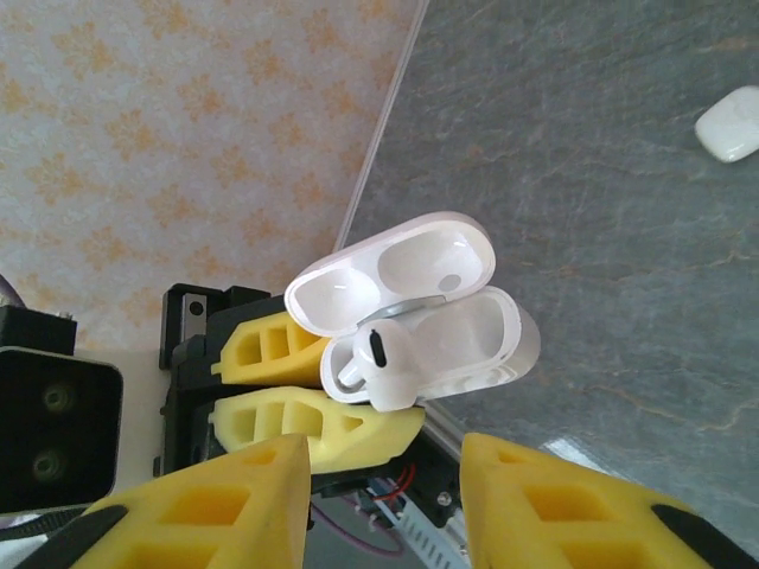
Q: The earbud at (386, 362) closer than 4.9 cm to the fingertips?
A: yep
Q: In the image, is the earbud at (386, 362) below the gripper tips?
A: nope
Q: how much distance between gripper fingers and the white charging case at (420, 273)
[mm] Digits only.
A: 46
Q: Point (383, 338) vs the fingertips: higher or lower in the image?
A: higher
